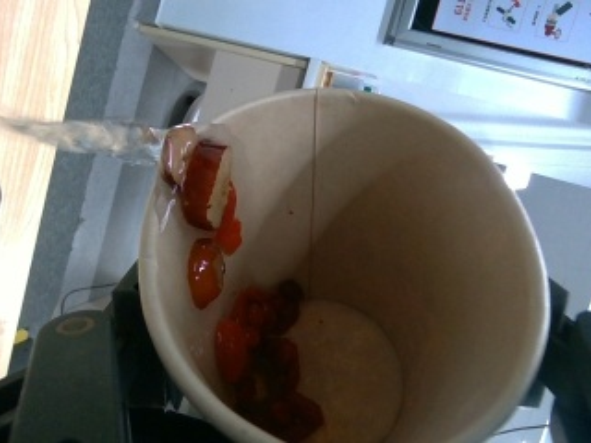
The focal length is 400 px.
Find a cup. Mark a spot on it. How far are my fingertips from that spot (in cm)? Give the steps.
Where the fingertips would meet: at (316, 244), depth ≈ 11.2 cm
Cup: at (410, 229), depth ≈ 11.3 cm
Ahead = object depth - fingertip depth = 11.3 - 11.2 = 0.1 cm
Right of the fingertips ≈ 2.7 cm
Down from the fingertips ≈ -0.4 cm
Total distance = √(ahead² + right² + down²) = √(0.1² + 2.7² + (-0.4)²) = 2.7 cm
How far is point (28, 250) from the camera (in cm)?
44.9
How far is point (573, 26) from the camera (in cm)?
125.9
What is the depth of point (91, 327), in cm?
6.6
